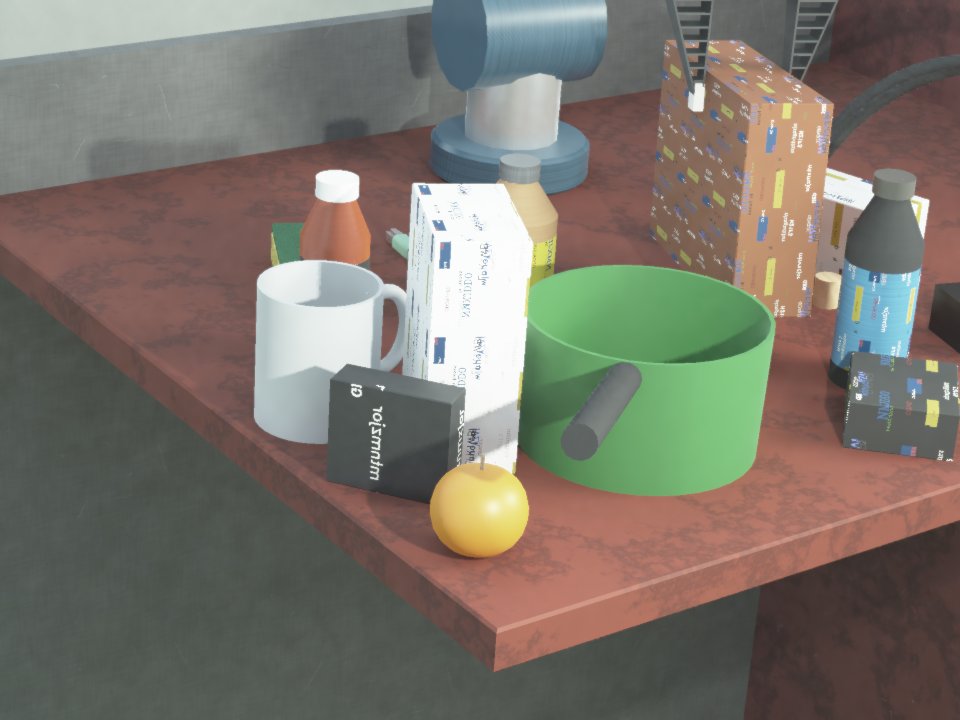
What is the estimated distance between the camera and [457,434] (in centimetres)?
144.3

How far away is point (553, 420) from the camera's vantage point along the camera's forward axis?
4.882 feet

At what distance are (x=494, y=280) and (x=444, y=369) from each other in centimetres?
6.8

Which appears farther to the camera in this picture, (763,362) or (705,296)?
(705,296)

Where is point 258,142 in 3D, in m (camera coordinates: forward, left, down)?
(2.043, 0.199, -0.196)

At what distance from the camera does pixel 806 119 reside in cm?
159.3

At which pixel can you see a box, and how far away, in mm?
(393, 432), 1440 mm

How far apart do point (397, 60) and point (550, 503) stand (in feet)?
2.444

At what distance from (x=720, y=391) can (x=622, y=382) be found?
0.096m

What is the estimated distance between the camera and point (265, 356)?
1513 millimetres

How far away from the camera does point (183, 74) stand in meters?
1.971

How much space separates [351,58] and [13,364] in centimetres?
41.2

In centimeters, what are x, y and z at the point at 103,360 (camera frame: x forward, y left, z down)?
(203.3, 33.7, 0.0)

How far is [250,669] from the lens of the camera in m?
2.273

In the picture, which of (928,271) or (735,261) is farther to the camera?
(928,271)

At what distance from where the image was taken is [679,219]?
5.733 ft

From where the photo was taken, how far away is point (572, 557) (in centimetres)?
140.0

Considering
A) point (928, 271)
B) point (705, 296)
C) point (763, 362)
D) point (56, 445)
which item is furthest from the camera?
point (56, 445)
